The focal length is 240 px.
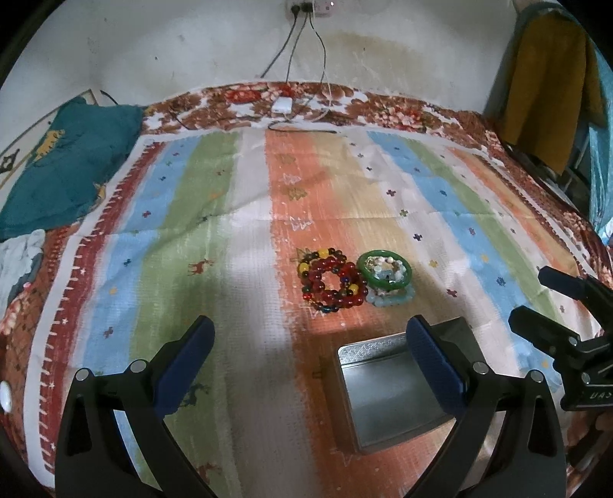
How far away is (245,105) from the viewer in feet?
2.298

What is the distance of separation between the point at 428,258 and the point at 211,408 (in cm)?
34.6

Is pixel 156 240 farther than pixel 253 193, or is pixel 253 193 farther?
pixel 253 193

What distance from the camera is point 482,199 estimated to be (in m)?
0.491

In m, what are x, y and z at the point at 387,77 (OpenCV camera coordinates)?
(0.347, -0.795, 0.812)

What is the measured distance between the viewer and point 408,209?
406mm

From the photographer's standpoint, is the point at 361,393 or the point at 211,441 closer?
the point at 211,441

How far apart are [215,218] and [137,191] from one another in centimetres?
24.1

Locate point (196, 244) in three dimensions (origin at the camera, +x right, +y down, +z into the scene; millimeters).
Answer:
(-159, -12, 301)

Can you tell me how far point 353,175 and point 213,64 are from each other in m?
0.791

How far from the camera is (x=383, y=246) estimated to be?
0.343 metres

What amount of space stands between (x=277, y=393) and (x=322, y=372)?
0.050m

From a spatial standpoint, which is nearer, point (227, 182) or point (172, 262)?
point (172, 262)

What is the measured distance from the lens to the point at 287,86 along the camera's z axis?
78.1 cm

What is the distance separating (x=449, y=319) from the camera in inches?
10.27

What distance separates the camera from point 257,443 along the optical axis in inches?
6.09

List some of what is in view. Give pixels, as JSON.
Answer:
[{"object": "pale blue bracelet", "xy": [390, 298]}]

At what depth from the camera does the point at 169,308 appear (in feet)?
0.780
